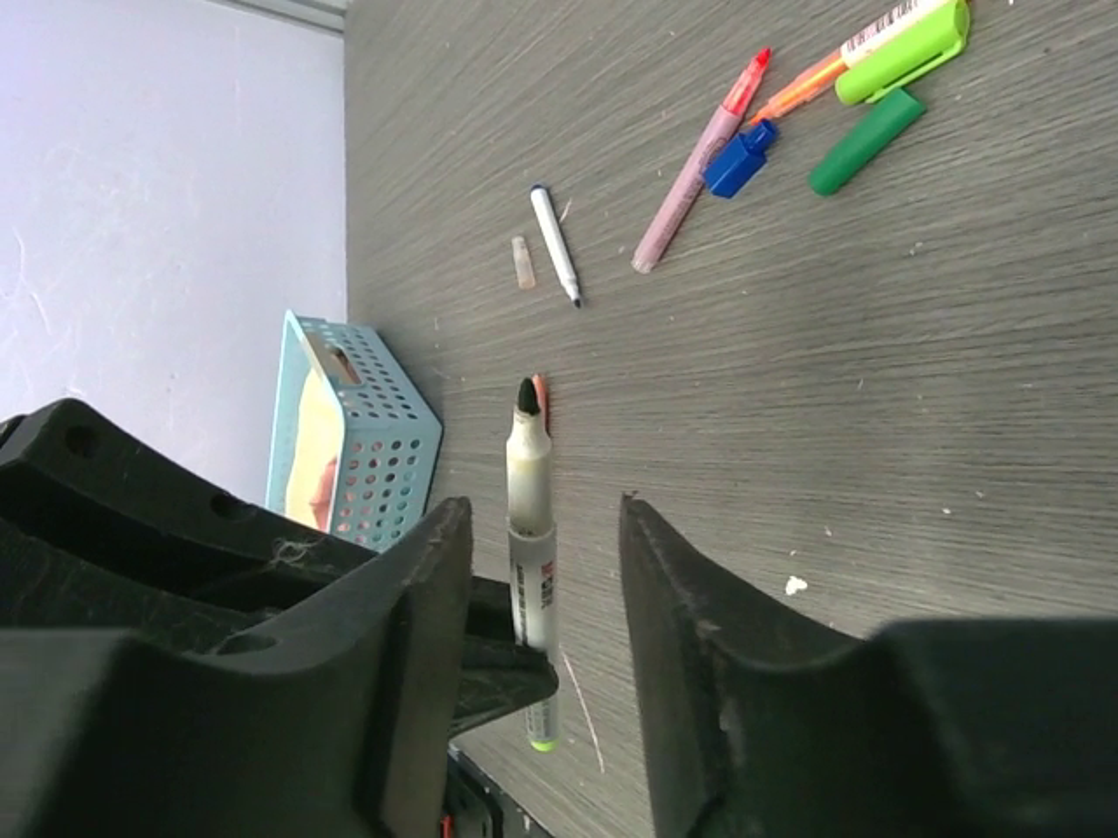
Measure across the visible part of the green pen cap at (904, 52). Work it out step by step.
Physical size ≈ 1.4 cm
Endpoints: (895, 36), (918, 75)
Size in the image = sqrt((918 - 895)^2 + (75 - 36)^2) = 45 px
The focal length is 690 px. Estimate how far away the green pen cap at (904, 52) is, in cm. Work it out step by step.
Depth = focal length * physical size / size in the image = 690 * 1.4 / 45 = 21.5 cm
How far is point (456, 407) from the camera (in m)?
0.521
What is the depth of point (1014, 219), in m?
0.198
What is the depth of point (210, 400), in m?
0.740
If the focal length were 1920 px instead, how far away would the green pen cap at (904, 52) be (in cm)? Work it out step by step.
Depth = focal length * physical size / size in the image = 1920 * 1.4 / 45 = 59.7 cm
